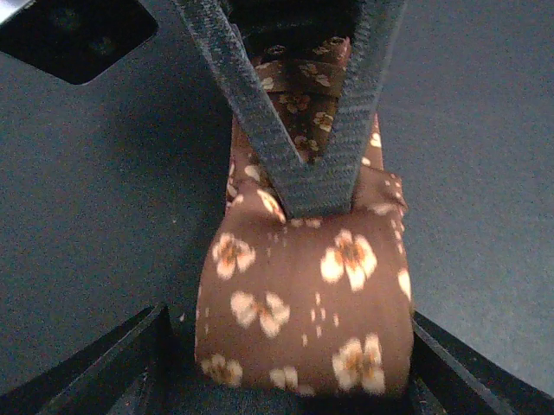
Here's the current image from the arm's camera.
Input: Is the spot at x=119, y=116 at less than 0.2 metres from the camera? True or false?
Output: True.
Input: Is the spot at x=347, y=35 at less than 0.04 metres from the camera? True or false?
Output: False.
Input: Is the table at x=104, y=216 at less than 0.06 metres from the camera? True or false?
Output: False.
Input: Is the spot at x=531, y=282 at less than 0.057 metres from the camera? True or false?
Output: False.
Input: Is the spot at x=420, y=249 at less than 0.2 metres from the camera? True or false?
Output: True.
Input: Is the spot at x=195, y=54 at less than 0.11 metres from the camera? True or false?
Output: False.
